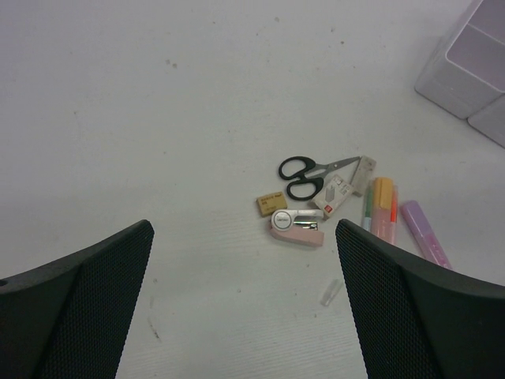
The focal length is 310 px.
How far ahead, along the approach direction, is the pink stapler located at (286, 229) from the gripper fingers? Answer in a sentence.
Depth-wise, along the approach, the pink stapler located at (286, 229) lies in front of the fingers by 0.119 m.

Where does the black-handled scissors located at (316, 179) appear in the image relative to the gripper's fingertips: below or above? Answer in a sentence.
In the image, the black-handled scissors located at (316, 179) is above the gripper's fingertips.

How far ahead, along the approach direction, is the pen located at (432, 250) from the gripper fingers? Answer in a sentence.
Depth-wise, along the approach, the pen located at (432, 250) lies in front of the fingers by 0.113 m.

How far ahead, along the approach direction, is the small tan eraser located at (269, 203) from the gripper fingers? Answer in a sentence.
Depth-wise, along the approach, the small tan eraser located at (269, 203) lies in front of the fingers by 0.154 m.

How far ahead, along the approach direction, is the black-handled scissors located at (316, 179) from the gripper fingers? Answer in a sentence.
Depth-wise, along the approach, the black-handled scissors located at (316, 179) lies in front of the fingers by 0.193 m.

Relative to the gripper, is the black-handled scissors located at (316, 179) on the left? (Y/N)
N

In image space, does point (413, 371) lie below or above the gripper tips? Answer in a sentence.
Point (413, 371) appears below the gripper tips in the photo.

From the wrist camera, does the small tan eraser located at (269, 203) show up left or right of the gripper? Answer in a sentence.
To center on the small tan eraser located at (269, 203), the arm must translate right.

